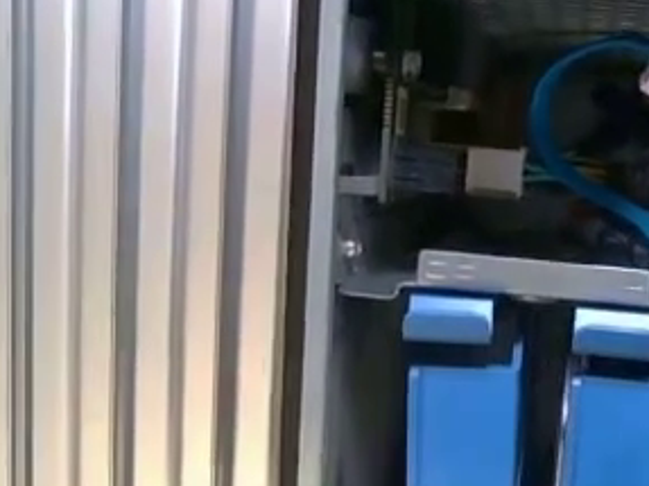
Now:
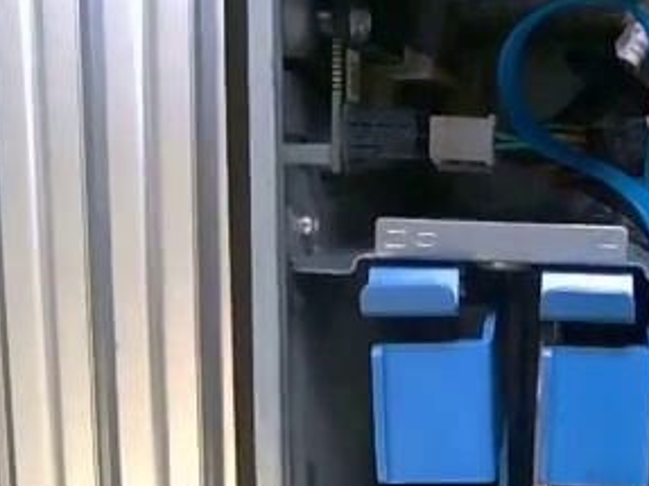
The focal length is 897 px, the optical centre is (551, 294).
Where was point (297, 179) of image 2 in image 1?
[344, 206]
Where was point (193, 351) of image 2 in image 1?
[212, 348]
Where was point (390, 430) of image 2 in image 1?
[421, 446]
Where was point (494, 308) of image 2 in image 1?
[521, 336]
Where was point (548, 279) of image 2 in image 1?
[581, 316]
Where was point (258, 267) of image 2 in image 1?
[312, 292]
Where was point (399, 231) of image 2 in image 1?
[440, 263]
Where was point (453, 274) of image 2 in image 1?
[488, 305]
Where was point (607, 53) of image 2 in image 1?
[631, 87]
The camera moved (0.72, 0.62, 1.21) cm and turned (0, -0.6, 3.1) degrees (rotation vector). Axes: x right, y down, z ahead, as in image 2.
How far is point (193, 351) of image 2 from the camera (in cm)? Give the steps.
Same point in image 1: (212, 348)
Lens distortion: small
With the camera's turn undone = (212, 348) rotated by (0, 0.6, -3.1) degrees = (226, 366)
Disparity in x = 226 - 193 = 33 px
Pixels from centre = 226 - 551 = -325 px
Depth = (focal length · move right - pixels from centre · move ahead) / disparity = (897 · 0.72 - (-325) · 1.21) / 33 = (645.84 - (-393.25)) / 33 = 1039.09 / 33 = 31.5 cm
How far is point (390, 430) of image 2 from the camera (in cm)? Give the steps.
Same point in image 1: (421, 446)
Lens distortion: small
With the camera's turn undone = (421, 446) rotated by (0, 0.6, -3.1) degrees = (439, 452)
Disparity in x = 439 - 390 = 49 px
Pixels from centre = 439 - 551 = -112 px
Depth = (focal length · move right - pixels from centre · move ahead) / disparity = (897 · 0.72 - (-112) · 1.21) / 49 = (645.84 - (-135.52)) / 49 = 781.36 / 49 = 15.9 cm
